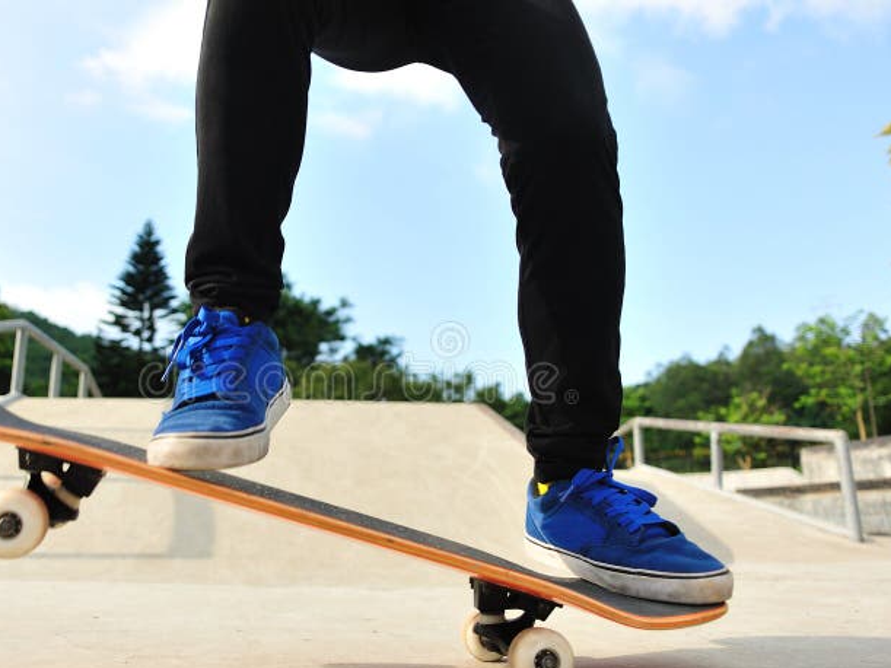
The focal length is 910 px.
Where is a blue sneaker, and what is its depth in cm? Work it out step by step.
Pixel: (620, 540)
Opposite edges: (530, 492), (729, 595)
Span in pixels = sqrt((729 - 530)^2 + (595 - 492)^2) = 224 px
True span: about 20.5 cm
Depth = focal length * true span / span in pixels = 910 * 20.5 / 224 = 83.3 cm
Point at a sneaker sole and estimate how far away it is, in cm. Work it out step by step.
Pixel: (639, 578)
Opposite edges: (525, 550), (731, 595)
Span in pixels = sqrt((731 - 525)^2 + (595 - 550)^2) = 211 px
True span: about 18.7 cm
Depth = focal length * true span / span in pixels = 910 * 18.7 / 211 = 80.6 cm
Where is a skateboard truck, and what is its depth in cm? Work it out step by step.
Pixel: (497, 619)
Opposite edges: (477, 617), (559, 606)
Span in pixels = sqrt((559 - 477)^2 + (617 - 606)^2) = 83 px
True span: about 7.7 cm
Depth = focal length * true span / span in pixels = 910 * 7.7 / 83 = 84.4 cm
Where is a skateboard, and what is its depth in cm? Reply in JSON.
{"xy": [94, 454], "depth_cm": 72.6}
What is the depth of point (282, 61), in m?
0.81
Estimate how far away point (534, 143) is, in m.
0.85
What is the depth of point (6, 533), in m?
0.73
